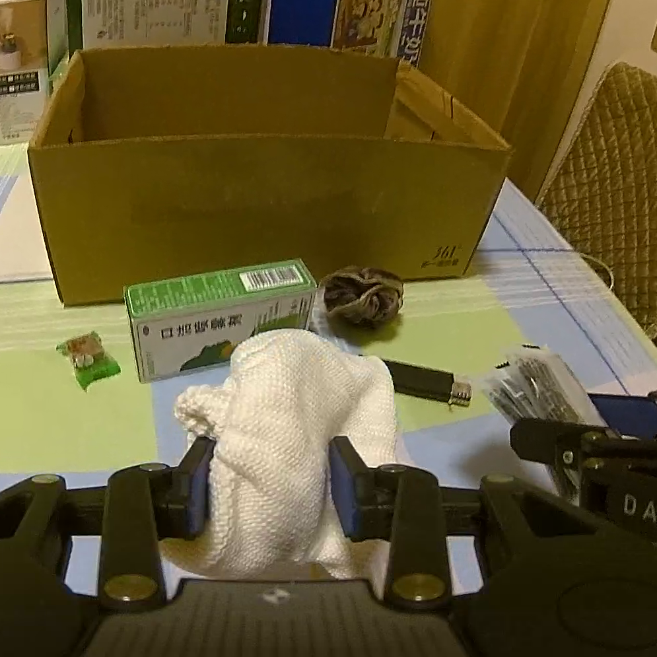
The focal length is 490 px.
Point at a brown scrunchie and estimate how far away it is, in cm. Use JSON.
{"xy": [360, 296], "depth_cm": 33.8}
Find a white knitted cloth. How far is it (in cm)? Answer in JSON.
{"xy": [294, 391], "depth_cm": 13.7}
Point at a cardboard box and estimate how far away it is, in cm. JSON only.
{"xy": [173, 162], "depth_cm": 27.7}
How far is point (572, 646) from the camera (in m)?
0.042
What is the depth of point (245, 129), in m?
0.487
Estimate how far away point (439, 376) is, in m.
0.320
